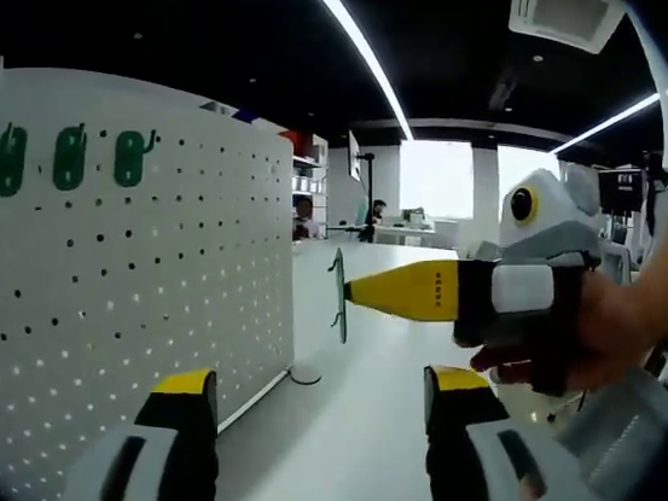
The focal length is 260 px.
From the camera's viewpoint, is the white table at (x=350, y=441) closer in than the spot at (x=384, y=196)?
Yep.
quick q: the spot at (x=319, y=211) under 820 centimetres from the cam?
Yep.
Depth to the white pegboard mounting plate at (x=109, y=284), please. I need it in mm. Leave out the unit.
134
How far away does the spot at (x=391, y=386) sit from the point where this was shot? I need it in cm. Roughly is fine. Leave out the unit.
36
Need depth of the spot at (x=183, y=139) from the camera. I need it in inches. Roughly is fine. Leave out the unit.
7
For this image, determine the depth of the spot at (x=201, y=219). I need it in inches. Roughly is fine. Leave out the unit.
9
